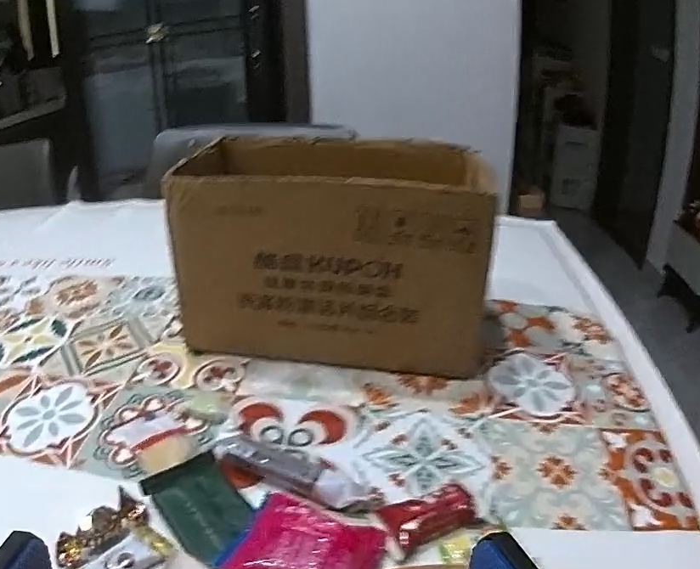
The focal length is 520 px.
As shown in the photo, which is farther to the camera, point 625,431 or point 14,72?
point 14,72

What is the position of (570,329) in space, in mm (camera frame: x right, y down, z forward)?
(217, 36, 482)

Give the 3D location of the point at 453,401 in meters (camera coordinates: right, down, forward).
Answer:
(0.077, 0.083, 0.375)

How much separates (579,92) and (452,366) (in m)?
3.752

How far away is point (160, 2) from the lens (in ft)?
4.750

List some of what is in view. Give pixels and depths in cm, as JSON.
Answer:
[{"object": "cardboard box", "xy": [330, 255], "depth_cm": 35.9}, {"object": "dark green packet", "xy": [198, 502], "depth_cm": 26.1}]

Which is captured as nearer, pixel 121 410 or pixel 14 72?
pixel 121 410

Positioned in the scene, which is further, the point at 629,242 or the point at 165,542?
the point at 629,242

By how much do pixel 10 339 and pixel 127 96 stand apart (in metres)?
1.422

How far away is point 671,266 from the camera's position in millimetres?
2228

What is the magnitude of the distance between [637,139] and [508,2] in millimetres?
1994

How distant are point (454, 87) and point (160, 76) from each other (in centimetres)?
92.1

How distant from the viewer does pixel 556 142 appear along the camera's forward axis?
335.1 centimetres

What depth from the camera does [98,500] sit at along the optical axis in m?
0.268

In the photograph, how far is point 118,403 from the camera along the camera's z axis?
0.352m

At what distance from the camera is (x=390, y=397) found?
0.376 metres

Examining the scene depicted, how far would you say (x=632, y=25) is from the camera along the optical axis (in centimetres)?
275.0

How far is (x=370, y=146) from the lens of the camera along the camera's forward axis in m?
0.464
